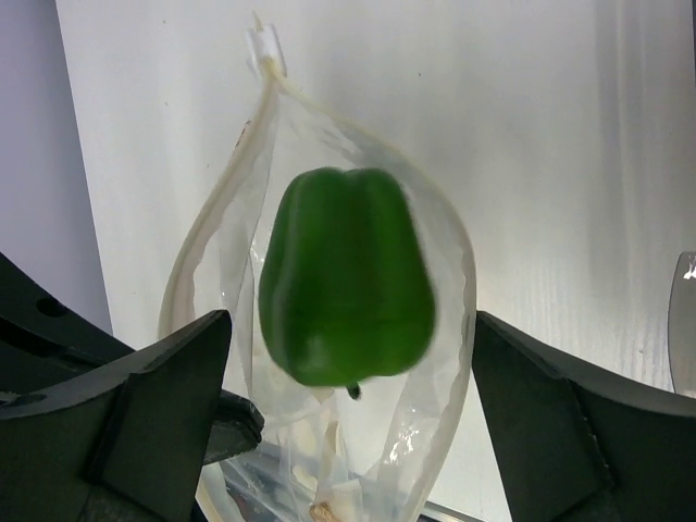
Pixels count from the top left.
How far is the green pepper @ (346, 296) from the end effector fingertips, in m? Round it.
Around 0.01 metres to the green pepper @ (346, 296).

